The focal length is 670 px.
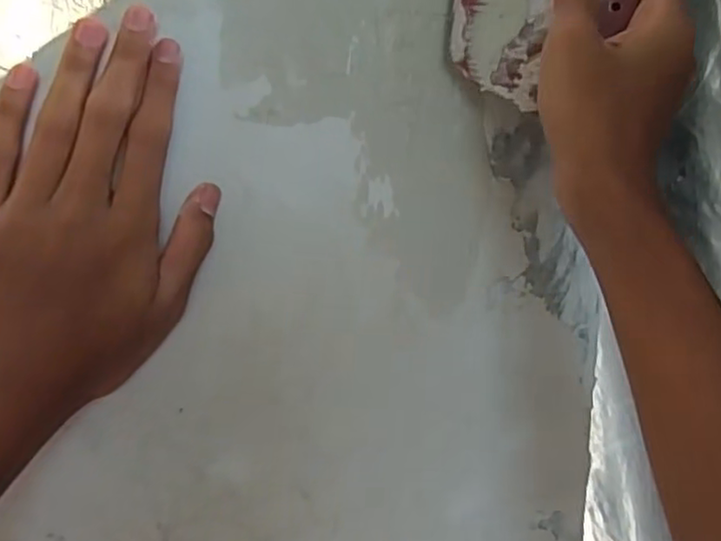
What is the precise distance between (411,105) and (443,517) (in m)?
0.235

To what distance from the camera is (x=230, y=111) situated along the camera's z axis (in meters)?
0.333

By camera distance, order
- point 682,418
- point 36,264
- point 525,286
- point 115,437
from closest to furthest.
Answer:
point 682,418
point 36,264
point 115,437
point 525,286

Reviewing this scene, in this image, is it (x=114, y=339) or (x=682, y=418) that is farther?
(x=114, y=339)

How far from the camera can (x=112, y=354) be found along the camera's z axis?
307 mm

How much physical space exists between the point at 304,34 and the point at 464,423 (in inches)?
9.14

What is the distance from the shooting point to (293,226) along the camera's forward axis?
0.350m

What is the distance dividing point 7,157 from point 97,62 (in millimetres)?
55

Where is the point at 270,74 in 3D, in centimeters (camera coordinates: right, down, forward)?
(-4.4, -9.8, 33.5)

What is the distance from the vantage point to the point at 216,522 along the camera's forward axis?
0.366m

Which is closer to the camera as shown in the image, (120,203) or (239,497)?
(120,203)

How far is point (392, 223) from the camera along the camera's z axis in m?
0.363

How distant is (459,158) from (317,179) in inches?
3.16

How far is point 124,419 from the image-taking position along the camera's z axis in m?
0.345

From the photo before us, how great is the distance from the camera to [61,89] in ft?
0.987

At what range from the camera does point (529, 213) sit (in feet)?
1.254

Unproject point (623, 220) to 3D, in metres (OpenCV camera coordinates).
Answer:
(0.110, -0.021, 0.269)

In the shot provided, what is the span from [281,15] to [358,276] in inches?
5.45

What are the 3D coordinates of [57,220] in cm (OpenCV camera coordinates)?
(-12.6, -2.2, 30.0)

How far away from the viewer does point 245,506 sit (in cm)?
36.8

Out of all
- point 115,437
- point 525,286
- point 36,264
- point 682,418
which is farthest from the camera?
point 525,286

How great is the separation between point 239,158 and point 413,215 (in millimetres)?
96

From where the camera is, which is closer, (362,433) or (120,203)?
(120,203)
